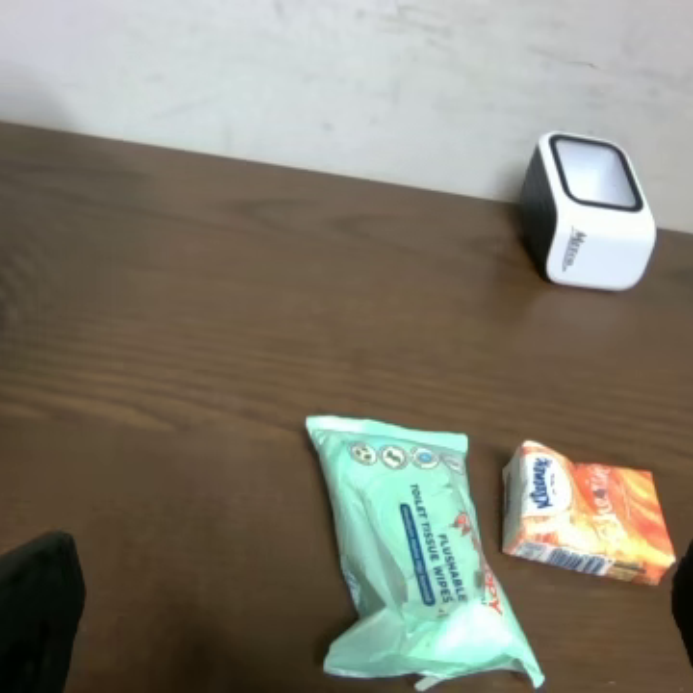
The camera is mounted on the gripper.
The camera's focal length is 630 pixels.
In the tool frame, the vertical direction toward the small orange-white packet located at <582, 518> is down.
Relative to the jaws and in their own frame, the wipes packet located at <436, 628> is 0.9 inches to the right, 4.8 inches down and 3.6 inches forward.
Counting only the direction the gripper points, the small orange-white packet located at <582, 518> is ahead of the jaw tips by 5.8 inches.
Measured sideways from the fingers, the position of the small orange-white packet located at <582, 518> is 3.7 inches to the right.
